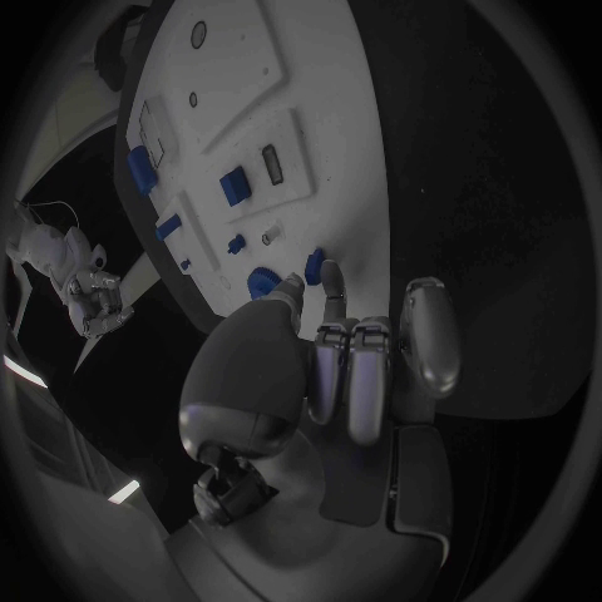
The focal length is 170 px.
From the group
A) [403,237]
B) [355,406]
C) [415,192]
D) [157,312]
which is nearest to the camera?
[355,406]

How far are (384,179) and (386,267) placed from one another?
0.185 feet

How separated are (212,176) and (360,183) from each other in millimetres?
139

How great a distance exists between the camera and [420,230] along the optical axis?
0.338 ft

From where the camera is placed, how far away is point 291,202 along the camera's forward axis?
0.133m

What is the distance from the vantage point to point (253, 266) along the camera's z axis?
0.209m

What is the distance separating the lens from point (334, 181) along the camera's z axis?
10.8cm

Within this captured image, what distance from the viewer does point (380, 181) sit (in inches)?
3.69

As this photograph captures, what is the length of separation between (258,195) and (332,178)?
0.210 ft

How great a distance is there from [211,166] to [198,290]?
0.298 metres

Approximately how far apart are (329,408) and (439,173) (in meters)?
0.127

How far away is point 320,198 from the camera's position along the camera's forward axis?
12.1 cm

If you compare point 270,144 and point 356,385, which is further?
point 270,144

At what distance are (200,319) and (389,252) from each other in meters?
0.582

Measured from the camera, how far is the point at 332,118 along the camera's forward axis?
0.083 meters

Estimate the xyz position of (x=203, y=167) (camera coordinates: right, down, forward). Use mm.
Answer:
(-110, -117, 145)

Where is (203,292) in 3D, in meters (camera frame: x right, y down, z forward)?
(-0.229, -0.016, 0.349)

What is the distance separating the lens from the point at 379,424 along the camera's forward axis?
0.056 m

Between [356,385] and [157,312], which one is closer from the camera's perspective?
[356,385]

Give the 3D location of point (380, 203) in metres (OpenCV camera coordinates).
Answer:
(0.052, -0.053, 0.102)

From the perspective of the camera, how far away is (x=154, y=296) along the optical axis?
109.0 centimetres

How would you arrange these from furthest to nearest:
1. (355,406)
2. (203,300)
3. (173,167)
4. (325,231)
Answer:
(203,300) → (173,167) → (325,231) → (355,406)

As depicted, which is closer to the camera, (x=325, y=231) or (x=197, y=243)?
(x=325, y=231)
